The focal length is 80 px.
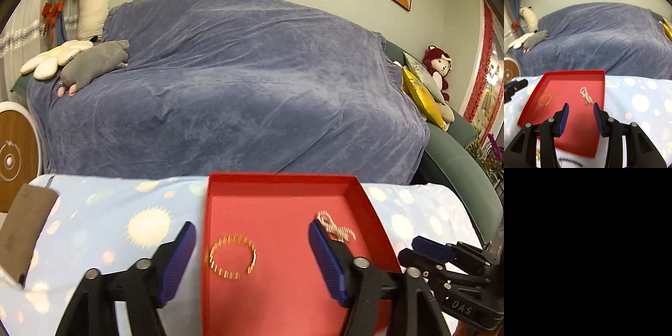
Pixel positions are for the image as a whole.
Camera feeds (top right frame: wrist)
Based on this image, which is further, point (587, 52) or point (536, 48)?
point (536, 48)

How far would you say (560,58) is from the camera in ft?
2.412

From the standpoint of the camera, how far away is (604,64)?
0.673 meters

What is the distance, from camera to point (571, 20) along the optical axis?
2.666 ft

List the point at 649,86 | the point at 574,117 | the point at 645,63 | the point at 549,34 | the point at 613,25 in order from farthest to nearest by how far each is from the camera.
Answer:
1. the point at 549,34
2. the point at 613,25
3. the point at 645,63
4. the point at 649,86
5. the point at 574,117

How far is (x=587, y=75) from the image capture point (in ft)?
0.901

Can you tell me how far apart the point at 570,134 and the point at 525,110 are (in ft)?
0.549

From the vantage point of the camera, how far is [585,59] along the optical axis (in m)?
0.688

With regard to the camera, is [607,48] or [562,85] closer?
[562,85]

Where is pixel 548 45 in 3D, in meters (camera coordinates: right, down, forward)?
(-0.435, -0.429, 0.732)

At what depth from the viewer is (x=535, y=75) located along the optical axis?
36.67 inches

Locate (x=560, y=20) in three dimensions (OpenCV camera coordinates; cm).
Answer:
(-41.6, -102.7, 90.8)

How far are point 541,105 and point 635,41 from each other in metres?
0.814

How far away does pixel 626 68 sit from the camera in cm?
64.4

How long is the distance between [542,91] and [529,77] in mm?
222

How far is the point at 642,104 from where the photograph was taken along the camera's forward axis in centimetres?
20.2

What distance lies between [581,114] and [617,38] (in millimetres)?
680
